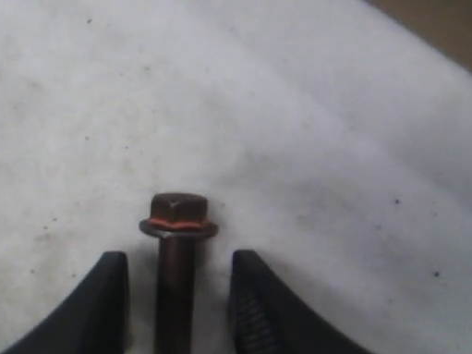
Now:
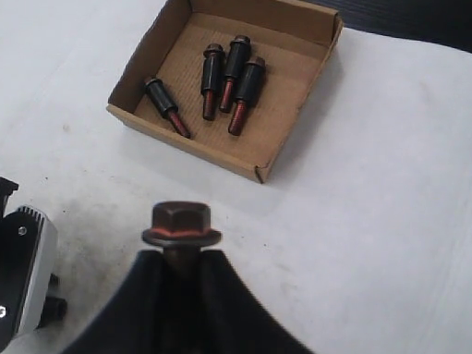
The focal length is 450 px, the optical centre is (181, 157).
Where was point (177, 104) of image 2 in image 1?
out of view
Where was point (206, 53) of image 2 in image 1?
out of view
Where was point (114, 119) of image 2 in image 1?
out of view
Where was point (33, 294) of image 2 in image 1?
moved
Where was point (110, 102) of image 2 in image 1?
out of view
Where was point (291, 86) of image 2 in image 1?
out of view
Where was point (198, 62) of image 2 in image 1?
out of view
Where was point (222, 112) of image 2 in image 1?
out of view
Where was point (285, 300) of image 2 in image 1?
out of view
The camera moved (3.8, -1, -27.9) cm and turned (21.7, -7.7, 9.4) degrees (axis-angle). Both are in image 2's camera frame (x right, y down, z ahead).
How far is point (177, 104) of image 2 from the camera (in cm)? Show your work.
Same point in image 1: out of view, so can't triangulate
Estimated depth ≈ 43.3 cm
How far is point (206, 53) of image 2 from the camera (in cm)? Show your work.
Same point in image 1: out of view, so can't triangulate
Estimated depth ≈ 42.9 cm
